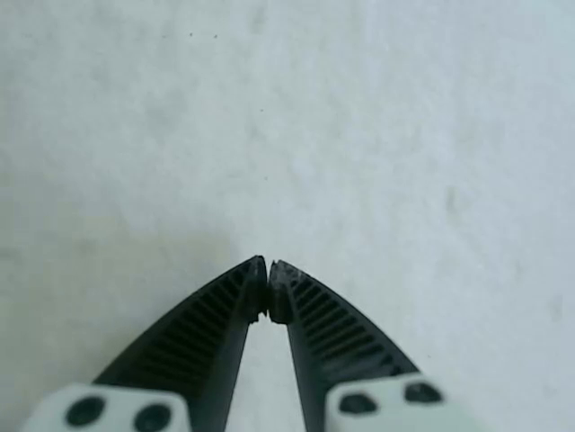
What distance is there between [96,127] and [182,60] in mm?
44

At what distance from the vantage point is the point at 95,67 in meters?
0.162

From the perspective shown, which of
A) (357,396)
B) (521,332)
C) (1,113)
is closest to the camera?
(357,396)

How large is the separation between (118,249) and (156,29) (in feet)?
0.302

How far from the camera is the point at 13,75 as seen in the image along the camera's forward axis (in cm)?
15.5

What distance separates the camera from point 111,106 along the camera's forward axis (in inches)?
6.34

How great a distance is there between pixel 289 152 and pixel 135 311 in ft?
0.290

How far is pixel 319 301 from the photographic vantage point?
0.113 m

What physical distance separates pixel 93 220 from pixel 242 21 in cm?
10.4

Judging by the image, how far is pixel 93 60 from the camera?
0.530 feet

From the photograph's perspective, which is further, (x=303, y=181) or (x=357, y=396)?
(x=303, y=181)

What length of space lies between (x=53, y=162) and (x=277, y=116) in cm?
8.9

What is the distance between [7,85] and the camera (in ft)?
0.503

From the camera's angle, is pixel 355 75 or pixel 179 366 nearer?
pixel 179 366

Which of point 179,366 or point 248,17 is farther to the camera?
point 248,17

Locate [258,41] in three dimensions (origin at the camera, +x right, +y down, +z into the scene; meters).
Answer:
(-0.017, -0.076, 0.178)

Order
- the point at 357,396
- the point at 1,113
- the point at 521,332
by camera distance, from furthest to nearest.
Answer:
the point at 521,332 → the point at 1,113 → the point at 357,396

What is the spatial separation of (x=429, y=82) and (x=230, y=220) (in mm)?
116

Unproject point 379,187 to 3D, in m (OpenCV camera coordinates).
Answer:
(0.038, -0.013, 0.185)

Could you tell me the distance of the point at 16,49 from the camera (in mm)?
156

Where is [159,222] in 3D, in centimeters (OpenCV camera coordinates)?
(-5.3, 0.3, 15.8)

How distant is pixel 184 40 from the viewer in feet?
0.562

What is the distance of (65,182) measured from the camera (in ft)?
0.502
